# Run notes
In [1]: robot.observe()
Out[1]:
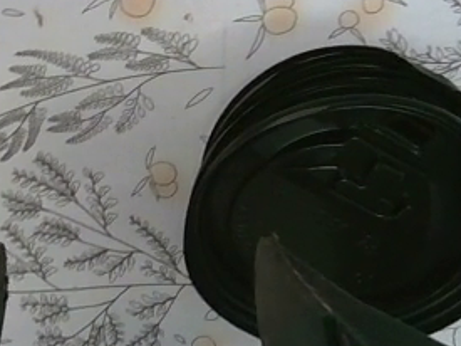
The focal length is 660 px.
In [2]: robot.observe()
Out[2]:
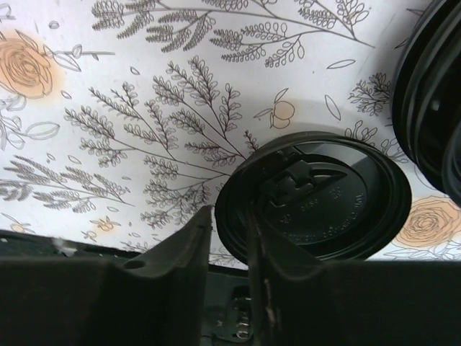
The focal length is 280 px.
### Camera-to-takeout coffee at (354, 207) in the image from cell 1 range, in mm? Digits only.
197

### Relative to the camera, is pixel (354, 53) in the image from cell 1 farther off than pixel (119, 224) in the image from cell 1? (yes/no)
No.

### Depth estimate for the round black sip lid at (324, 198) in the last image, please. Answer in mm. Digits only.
145

